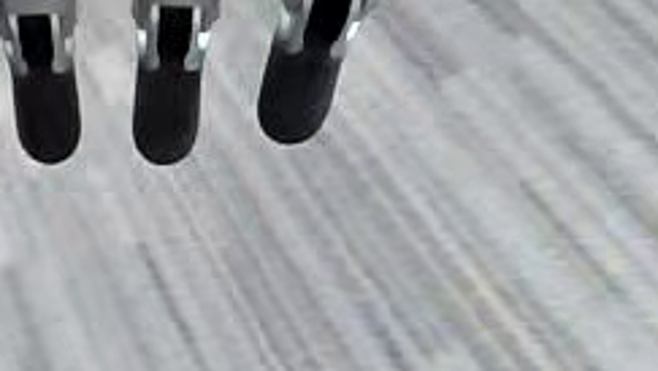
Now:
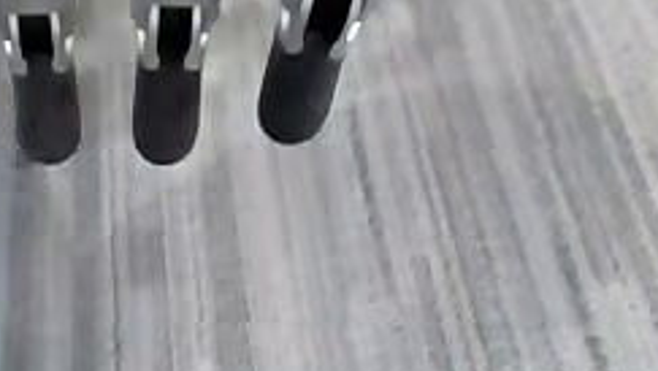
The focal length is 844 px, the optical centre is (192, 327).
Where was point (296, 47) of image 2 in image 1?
on the gripper
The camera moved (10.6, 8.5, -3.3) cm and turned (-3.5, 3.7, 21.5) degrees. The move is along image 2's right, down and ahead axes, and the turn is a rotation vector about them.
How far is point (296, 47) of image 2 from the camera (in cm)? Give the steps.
In image 1: it moves with the camera, so can't triangulate
Depth: about 16.0 cm
